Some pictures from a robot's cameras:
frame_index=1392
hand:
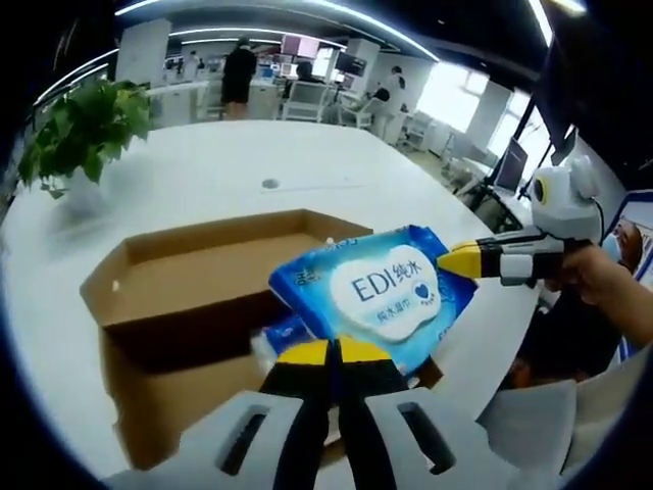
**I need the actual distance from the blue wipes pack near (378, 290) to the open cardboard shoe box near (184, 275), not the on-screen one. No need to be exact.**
216 millimetres

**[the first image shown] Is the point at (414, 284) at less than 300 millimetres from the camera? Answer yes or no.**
yes

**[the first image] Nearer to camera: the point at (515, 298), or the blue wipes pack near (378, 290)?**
the blue wipes pack near (378, 290)

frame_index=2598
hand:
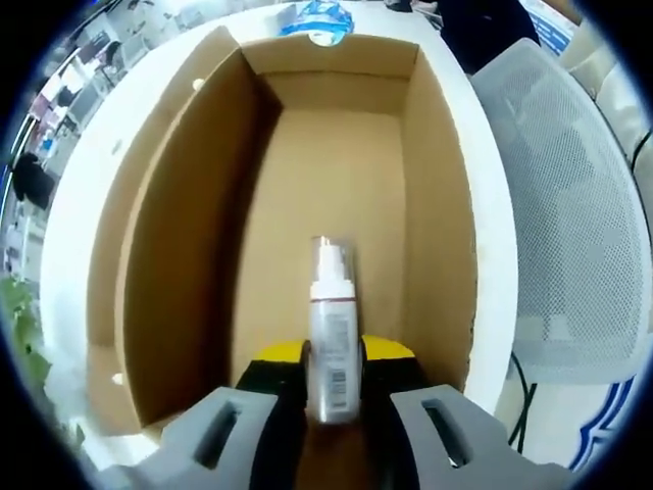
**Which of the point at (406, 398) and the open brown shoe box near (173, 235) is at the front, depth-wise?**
the point at (406, 398)

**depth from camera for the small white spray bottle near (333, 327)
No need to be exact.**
103 millimetres

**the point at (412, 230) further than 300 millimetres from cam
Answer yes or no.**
no

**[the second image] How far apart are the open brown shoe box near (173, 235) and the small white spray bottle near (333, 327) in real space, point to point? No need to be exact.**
106 millimetres

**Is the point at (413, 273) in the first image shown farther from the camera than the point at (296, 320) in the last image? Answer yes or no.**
yes

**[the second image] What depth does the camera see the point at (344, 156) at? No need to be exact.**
178 millimetres

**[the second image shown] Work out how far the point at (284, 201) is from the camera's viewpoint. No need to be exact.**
168 millimetres

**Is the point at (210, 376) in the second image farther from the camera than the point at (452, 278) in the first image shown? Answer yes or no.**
no

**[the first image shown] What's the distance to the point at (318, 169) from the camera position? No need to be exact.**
571 millimetres

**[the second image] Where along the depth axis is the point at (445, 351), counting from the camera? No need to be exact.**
77 millimetres

